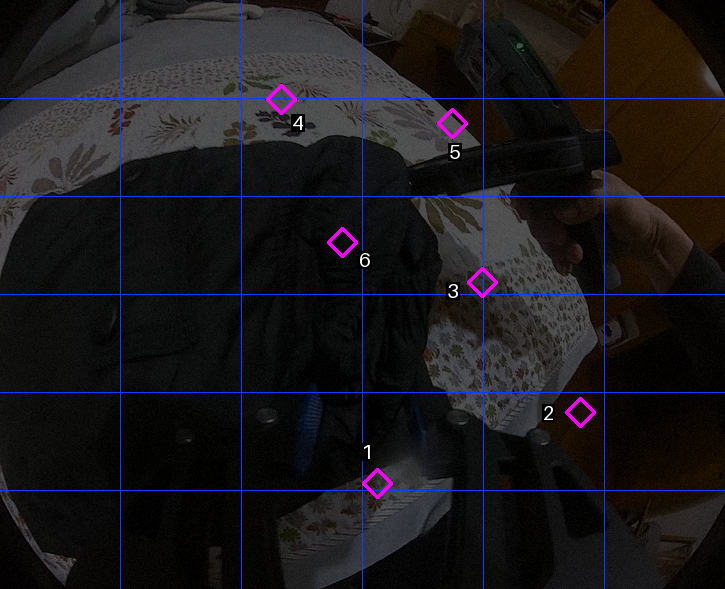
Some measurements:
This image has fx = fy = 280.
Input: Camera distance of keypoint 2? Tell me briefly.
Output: 1267 mm.
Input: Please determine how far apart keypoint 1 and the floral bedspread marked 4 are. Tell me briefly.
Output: Somewhere around 463 mm.
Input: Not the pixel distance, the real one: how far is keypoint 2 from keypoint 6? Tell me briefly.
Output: Just about 1953 mm.
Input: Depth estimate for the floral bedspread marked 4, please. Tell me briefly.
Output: 319 mm from the camera.
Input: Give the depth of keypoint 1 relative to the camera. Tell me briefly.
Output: 156 mm from the camera.
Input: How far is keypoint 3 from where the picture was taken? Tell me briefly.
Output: Depth: 290 mm.
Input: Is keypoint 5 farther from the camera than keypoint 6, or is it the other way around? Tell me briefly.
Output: Keypoint 5 is the farther one.
